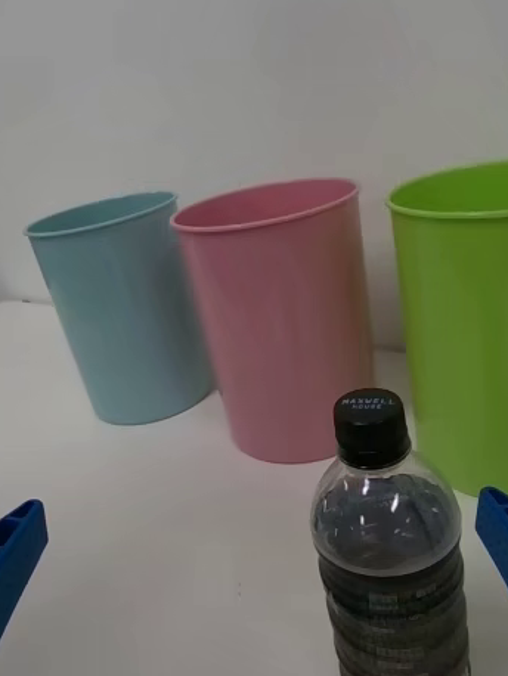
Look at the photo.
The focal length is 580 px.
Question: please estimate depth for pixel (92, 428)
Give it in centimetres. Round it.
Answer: Approximately 65 centimetres.

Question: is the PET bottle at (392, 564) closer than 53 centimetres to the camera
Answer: Yes.

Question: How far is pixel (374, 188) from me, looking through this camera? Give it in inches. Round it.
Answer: 24 inches.

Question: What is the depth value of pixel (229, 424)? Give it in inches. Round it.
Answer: Somewhere near 22 inches.

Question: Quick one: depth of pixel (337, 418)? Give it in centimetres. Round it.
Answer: I'd say 24 centimetres.

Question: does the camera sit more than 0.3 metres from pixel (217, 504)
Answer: Yes.

